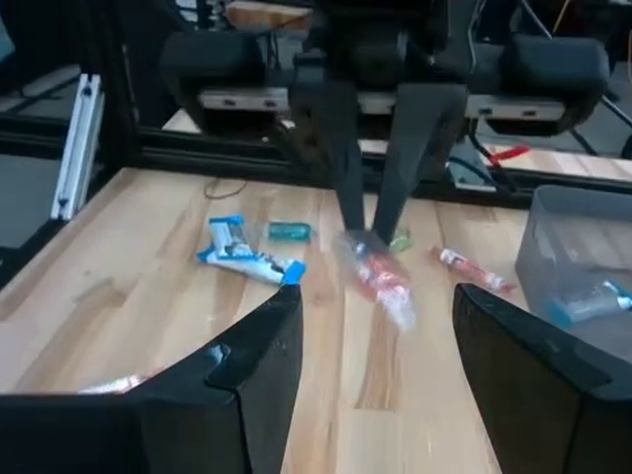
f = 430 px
### How much distance separates the camera from the point at (45,146) (inches)? A rough figure will do.
approximately 20 inches

### Say which is more distant from the camera: the point at (121,235) or the point at (113,341).
the point at (121,235)

### How far from the point at (569,159) is the point at (619,242) (inches)? A rough figure will do.
approximately 9 inches

### Estimate depth: the point at (460,314). Measure in inches. A rough figure will do.
approximately 4 inches

### Tell me how far into the scene the point at (619,242) sits, measured from the camera. Measure in inches. A rough figure will do.
approximately 17 inches

### Camera distance of the point at (105,203) (inches)? A rough figure will do.
approximately 18 inches

